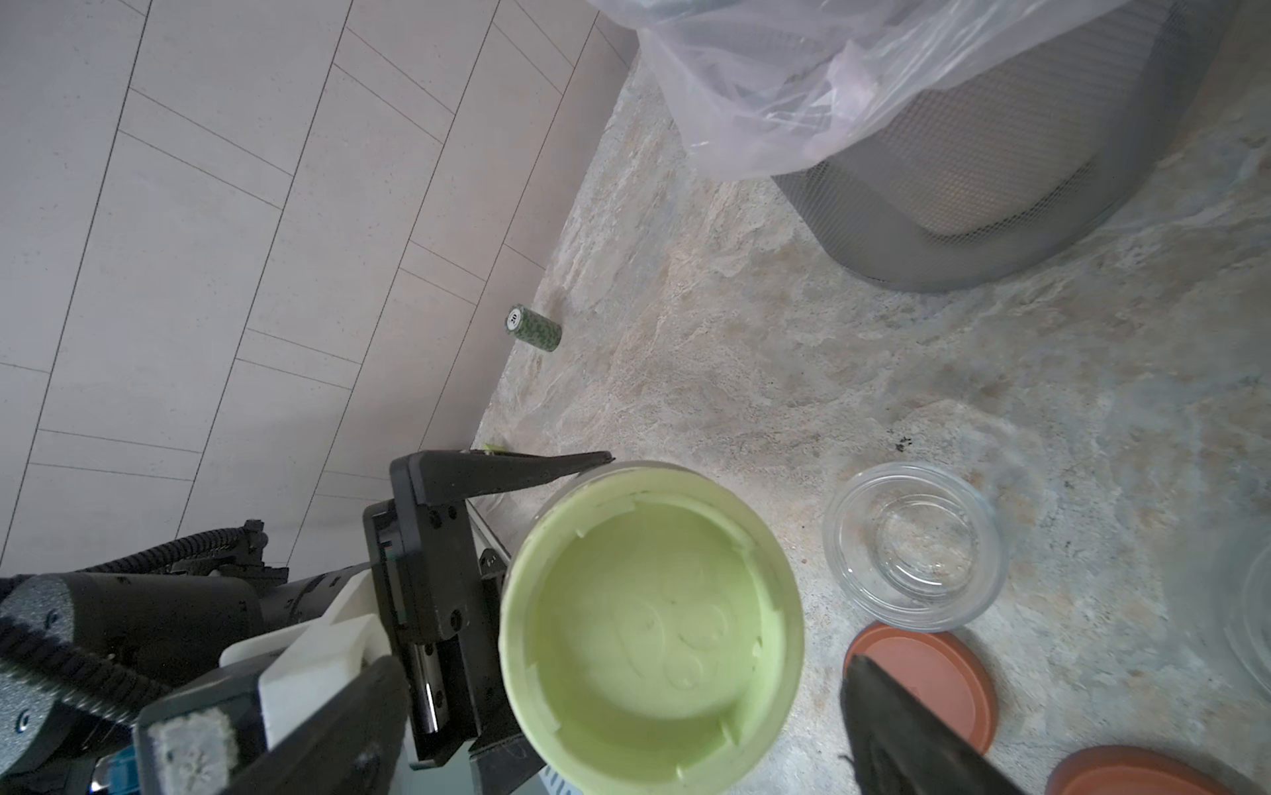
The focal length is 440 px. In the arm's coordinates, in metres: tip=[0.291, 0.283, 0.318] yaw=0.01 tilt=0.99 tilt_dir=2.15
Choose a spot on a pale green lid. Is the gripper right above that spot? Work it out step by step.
Pale green lid: at (651, 633)
Spot straight below the gripper: (709, 654)
Gap right in the image ≈ -0.013 m
Gap up in the image ≈ 0.004 m
Image right, in the arm's axes = (cos(yaw), sin(yaw)) = (cos(0.01), sin(0.01)) = (1.000, 0.010)
Image up, in the arm's axes = (-sin(yaw), cos(yaw)) = (-0.010, 1.000)
Move = gap right * image right + gap up * image up = -0.013 * (1.000, 0.010) + 0.004 * (-0.010, 1.000) = (-0.013, 0.004) m
Goal = tip + move = (0.291, 0.283) + (-0.013, 0.004) = (0.278, 0.287) m
Distance to move = sqrt((-0.013)^2 + 0.004^2) = 0.014 m
Lined up (within 0.02 m)? 0.014 < 0.02, so yes
